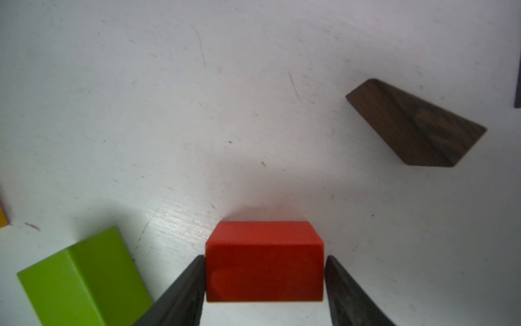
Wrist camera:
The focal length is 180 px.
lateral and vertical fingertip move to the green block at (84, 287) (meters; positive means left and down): [+0.092, +0.007]
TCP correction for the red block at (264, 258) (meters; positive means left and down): [-0.001, -0.010]
